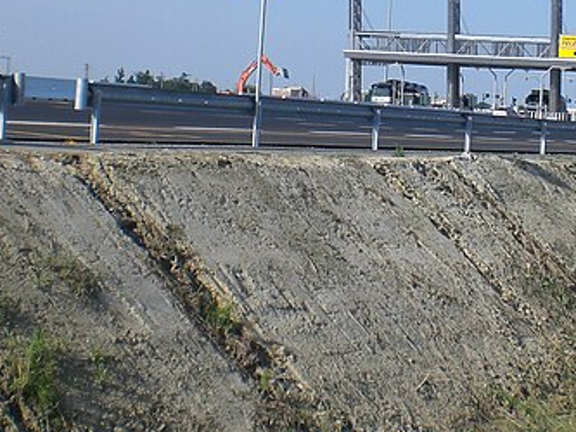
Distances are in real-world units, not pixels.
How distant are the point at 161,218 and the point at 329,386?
6.67 feet

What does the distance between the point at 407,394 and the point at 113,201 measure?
2872mm

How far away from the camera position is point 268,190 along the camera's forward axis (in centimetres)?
1262

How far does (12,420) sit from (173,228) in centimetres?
313

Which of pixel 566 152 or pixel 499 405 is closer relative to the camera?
pixel 499 405

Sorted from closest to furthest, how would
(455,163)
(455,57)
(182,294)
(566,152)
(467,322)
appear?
(182,294) < (467,322) < (455,163) < (566,152) < (455,57)

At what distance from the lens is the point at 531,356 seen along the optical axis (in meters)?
12.7

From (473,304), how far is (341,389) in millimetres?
2869

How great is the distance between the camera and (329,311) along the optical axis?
36.9ft

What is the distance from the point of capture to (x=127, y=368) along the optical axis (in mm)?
9208

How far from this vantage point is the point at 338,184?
13584 millimetres

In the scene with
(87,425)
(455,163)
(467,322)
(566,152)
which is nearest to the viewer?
(87,425)

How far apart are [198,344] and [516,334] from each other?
4.18 metres

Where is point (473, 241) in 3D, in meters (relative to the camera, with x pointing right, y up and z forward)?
(1.99, -0.28, 14.23)

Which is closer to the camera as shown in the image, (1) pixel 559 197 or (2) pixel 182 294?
(2) pixel 182 294

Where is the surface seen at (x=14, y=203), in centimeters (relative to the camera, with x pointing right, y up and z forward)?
(-202, 11, 1020)

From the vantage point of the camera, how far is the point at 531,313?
13.5m

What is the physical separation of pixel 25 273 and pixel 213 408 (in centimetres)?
159

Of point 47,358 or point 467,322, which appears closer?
point 47,358

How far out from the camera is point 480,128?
21485 millimetres

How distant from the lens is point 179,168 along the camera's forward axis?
12034 mm

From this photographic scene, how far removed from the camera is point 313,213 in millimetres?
12732

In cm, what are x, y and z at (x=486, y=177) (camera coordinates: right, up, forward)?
(241, 46, 1596)
